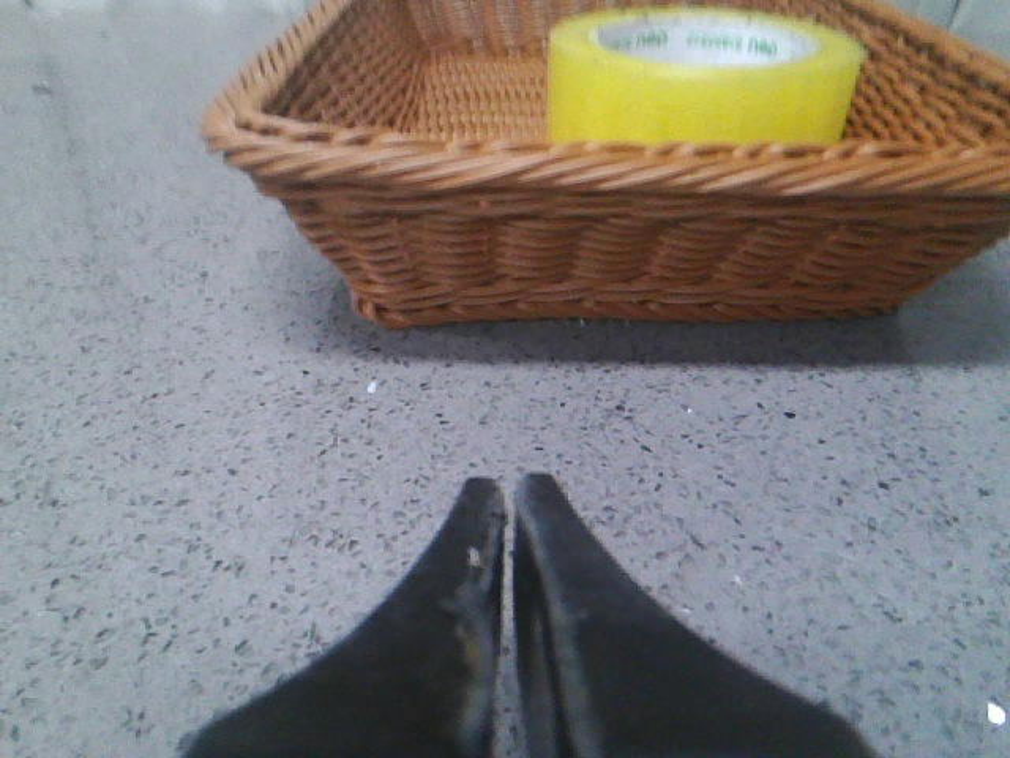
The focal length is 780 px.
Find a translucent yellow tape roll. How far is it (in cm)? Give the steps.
Position in the image: (704, 76)
Endpoints: (548, 75), (858, 78)
Apparent span = √((858 - 548)² + (78 - 75)²) = 310 px
True span ≈ 10.3 cm
Distance = focal length · true span / apparent span = 780 · 10.3 / 310 = 25.9 cm
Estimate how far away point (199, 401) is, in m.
0.212
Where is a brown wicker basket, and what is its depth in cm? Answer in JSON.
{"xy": [474, 237], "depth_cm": 20.3}
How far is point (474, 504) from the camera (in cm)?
9.7
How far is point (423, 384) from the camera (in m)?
0.219
